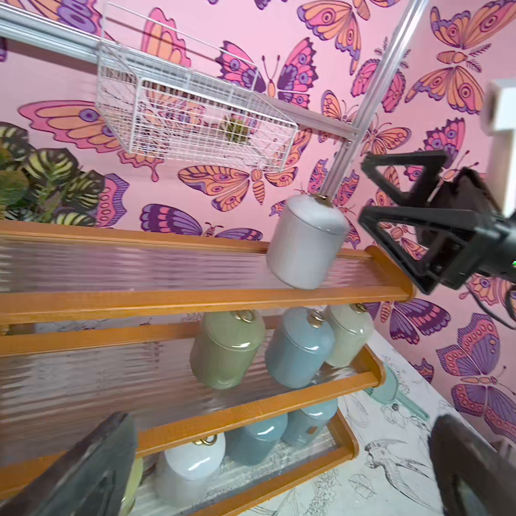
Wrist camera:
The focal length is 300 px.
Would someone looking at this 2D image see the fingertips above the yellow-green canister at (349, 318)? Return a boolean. False.
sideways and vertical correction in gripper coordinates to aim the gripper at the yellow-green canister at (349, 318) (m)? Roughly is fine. Move the gripper 0.09 metres to the right and 0.19 metres down.
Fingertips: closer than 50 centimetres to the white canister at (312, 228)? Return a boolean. true
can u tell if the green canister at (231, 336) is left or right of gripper My answer: left.
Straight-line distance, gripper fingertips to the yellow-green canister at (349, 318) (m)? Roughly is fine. The yellow-green canister at (349, 318) is 0.36 metres away.
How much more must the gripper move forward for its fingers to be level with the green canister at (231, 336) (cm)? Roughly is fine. Around 20 centimetres to go.
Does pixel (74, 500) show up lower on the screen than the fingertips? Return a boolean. True.
